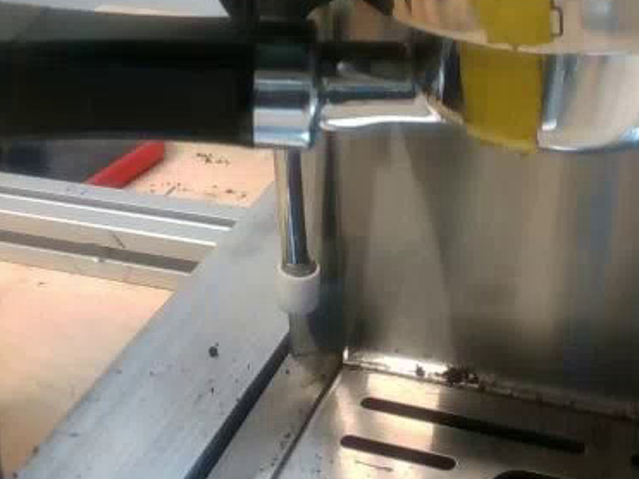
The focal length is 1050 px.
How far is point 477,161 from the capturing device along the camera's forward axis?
0.925 ft

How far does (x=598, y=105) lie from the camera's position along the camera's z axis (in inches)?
7.12

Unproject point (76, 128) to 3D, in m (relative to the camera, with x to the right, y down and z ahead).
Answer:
(-0.051, -0.024, 0.226)

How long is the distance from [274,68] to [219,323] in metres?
0.161

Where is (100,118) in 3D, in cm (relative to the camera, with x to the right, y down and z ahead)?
(-4.6, -2.6, 22.5)

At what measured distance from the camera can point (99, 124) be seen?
22.6cm

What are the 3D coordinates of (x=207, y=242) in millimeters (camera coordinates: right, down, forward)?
(-46, 1, 442)

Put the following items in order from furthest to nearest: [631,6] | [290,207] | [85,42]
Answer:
[290,207], [85,42], [631,6]

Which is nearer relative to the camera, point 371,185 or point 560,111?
point 560,111

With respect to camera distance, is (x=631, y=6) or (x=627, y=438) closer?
(x=631, y=6)

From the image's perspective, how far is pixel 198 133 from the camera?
0.742ft

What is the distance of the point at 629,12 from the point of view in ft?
0.483

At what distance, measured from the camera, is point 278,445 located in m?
0.309

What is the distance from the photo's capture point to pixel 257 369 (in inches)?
13.49

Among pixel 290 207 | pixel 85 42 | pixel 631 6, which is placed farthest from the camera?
pixel 290 207

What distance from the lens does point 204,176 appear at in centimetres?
54.9

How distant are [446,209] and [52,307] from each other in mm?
229

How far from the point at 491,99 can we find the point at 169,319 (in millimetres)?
208

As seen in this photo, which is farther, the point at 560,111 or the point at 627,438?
the point at 627,438

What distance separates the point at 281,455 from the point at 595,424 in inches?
3.53

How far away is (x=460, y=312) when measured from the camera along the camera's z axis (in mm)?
310

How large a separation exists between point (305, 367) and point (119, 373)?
0.202ft

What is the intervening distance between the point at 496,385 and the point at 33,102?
161mm
